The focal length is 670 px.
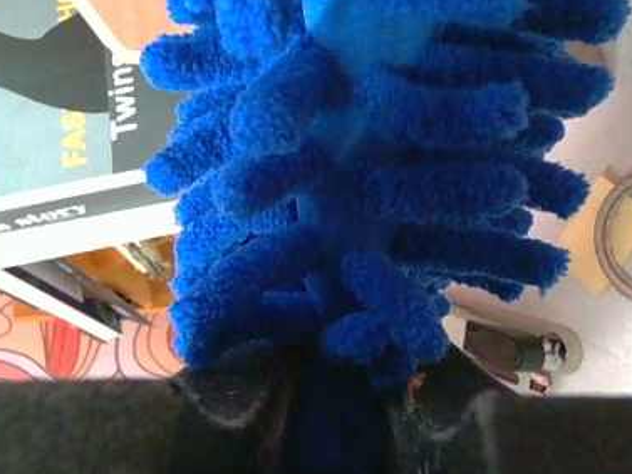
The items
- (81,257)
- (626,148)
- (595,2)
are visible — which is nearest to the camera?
(595,2)

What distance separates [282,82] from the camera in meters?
0.083

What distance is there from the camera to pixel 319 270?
0.325 ft

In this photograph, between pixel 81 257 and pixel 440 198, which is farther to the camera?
pixel 81 257

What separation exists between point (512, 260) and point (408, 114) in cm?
3.0

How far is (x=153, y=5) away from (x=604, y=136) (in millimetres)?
328

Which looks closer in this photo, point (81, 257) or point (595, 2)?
point (595, 2)

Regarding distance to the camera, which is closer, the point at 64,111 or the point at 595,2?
the point at 595,2

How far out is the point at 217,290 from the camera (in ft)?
0.302

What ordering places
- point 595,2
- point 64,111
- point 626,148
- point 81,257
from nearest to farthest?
1. point 595,2
2. point 64,111
3. point 626,148
4. point 81,257

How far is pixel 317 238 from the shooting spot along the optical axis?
0.098 metres

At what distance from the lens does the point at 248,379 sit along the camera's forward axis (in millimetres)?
85

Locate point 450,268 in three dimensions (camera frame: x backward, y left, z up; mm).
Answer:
(-103, -21, -5)

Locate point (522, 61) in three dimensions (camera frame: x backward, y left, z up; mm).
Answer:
(-90, -29, 25)

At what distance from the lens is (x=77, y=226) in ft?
1.331

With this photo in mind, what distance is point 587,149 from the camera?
486 mm

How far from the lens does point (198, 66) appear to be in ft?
0.352

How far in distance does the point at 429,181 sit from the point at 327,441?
3.9 cm

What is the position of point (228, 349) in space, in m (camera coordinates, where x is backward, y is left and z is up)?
(-0.095, 0.012, -0.016)

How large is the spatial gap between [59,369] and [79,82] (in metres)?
0.713

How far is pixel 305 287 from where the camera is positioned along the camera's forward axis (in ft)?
0.333

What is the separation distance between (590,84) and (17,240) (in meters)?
0.387

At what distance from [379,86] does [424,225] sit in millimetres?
24
